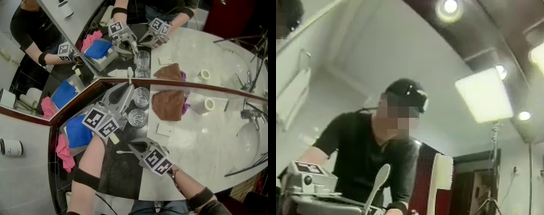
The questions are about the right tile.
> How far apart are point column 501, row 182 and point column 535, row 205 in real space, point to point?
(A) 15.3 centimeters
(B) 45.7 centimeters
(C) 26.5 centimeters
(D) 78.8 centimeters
(B) 45.7 centimeters
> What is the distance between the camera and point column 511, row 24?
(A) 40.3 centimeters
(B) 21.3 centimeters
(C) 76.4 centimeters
(C) 76.4 centimeters
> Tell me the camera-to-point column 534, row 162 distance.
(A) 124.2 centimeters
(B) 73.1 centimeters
(A) 124.2 centimeters
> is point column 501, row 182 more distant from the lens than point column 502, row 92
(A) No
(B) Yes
(B) Yes
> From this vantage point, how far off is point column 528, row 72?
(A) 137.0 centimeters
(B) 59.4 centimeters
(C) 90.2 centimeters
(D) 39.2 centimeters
(C) 90.2 centimeters
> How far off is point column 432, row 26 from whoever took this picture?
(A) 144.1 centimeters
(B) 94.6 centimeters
(B) 94.6 centimeters
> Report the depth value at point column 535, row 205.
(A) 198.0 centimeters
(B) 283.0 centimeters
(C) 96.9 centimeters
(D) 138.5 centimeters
(C) 96.9 centimeters
